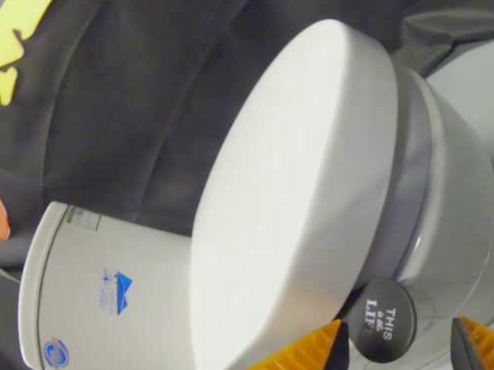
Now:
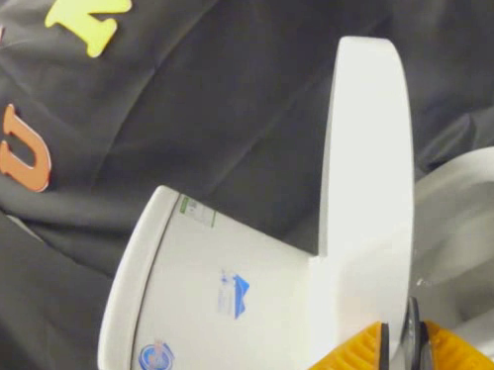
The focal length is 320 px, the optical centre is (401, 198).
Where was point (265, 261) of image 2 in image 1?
[148, 254]
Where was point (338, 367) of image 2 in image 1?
on the gripper
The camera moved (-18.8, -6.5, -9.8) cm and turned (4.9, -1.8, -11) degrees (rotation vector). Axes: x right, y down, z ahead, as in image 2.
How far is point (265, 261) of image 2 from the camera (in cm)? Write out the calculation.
In image 1: (148, 254)
Lens distortion: too large to triangulate
Estimated depth ~ 50.6 cm
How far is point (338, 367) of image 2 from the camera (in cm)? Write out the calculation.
In image 1: it moves with the camera, so can't triangulate
Estimated depth ~ 9.6 cm
